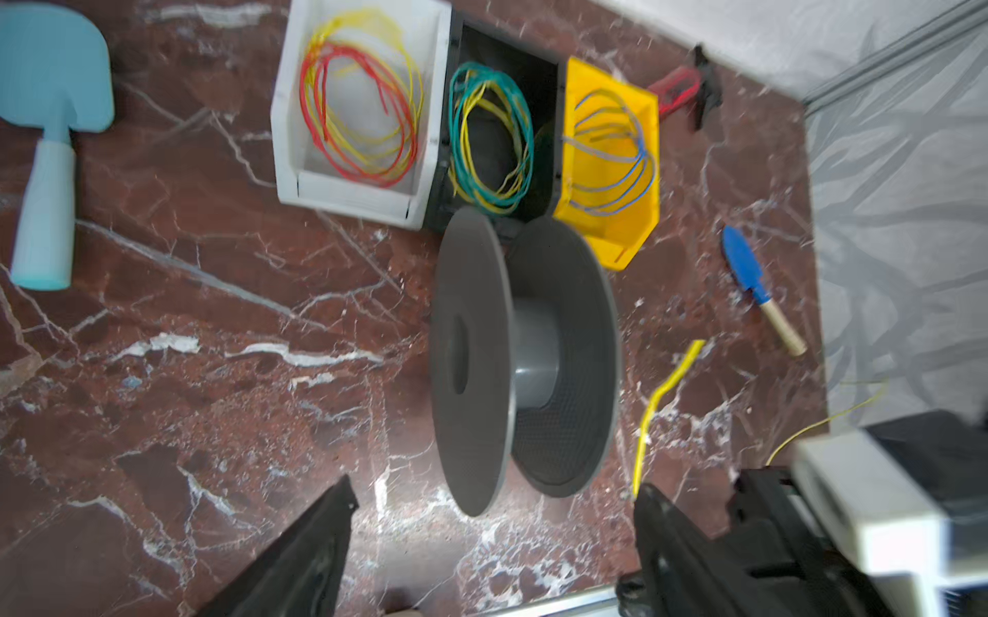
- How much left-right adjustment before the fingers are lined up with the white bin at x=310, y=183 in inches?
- 5.8 in left
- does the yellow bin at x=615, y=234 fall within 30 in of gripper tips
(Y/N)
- Y
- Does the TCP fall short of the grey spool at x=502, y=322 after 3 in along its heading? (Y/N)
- Y
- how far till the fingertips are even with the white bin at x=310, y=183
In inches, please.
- around 9.5 in
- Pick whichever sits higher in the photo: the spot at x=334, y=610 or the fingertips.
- the fingertips
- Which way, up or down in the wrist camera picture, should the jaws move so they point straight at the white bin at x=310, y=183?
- up
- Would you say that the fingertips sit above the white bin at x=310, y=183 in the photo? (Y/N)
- N
